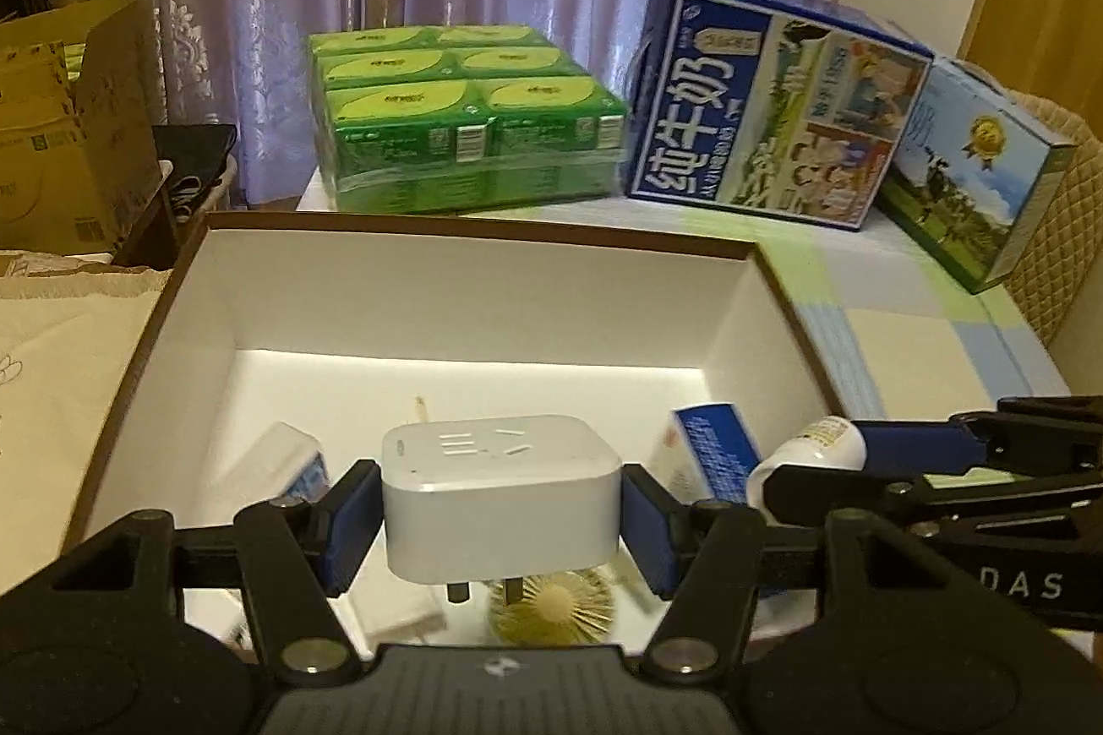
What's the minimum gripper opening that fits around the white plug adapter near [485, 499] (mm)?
~51 mm

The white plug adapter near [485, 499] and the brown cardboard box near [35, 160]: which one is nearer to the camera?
the white plug adapter

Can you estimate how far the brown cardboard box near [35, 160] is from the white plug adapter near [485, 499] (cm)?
~105.5 cm

